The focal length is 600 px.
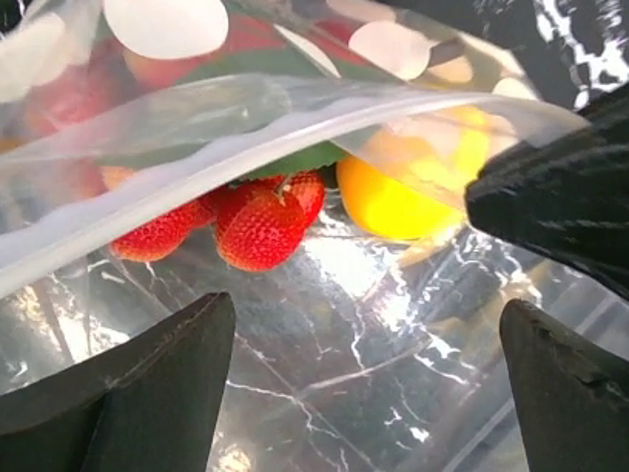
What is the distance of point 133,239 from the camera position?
0.237m

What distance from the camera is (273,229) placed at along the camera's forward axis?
0.252 metres

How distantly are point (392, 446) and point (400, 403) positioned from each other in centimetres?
2.8

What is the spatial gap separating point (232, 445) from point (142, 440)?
257 mm

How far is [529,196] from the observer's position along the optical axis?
0.357 ft

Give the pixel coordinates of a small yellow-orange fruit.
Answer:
(396,188)

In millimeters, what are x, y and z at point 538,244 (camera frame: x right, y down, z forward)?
(45, 2, 118)

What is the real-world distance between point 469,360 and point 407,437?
0.198 ft

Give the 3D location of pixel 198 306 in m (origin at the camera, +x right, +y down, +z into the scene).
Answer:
(-0.025, 0.015, 0.133)

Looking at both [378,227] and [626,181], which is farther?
[378,227]

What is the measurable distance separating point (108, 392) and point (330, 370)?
0.265 m

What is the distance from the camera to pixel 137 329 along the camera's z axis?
31.2cm

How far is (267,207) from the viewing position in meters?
0.253

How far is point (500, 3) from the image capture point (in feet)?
1.076

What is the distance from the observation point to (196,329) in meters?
0.119

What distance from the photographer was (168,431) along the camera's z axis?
0.345ft

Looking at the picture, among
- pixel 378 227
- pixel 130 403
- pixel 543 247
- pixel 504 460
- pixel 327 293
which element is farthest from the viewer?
pixel 504 460

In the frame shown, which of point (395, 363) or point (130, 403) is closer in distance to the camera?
point (130, 403)
